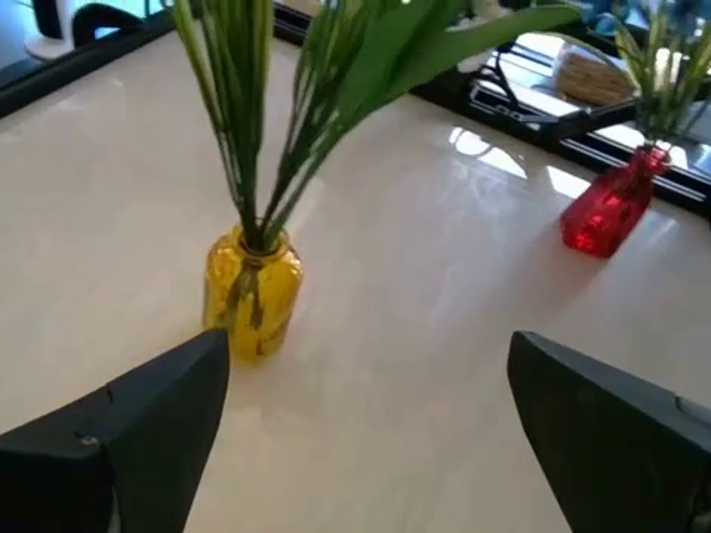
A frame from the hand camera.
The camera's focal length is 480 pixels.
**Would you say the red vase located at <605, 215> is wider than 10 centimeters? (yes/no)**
no

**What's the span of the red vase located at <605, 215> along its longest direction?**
The longest side of the red vase located at <605, 215> is approximately 12.7 centimeters.

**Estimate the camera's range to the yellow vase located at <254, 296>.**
The yellow vase located at <254, 296> sits 30.0 centimeters from the camera.

